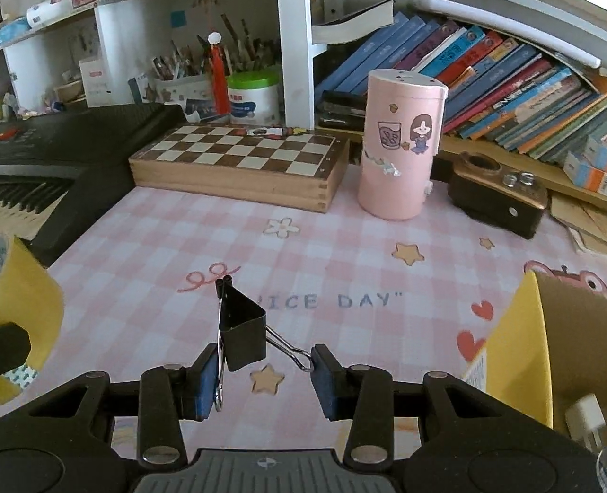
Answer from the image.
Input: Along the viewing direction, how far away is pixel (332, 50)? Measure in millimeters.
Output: Approximately 527mm.
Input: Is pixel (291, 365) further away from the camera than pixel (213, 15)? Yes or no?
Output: No
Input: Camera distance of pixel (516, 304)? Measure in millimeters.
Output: It's 184mm away.
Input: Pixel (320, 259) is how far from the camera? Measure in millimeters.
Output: Close to 356mm.
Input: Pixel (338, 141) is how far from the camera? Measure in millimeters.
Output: Estimated at 472mm.
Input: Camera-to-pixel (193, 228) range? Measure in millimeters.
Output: 395mm from the camera.
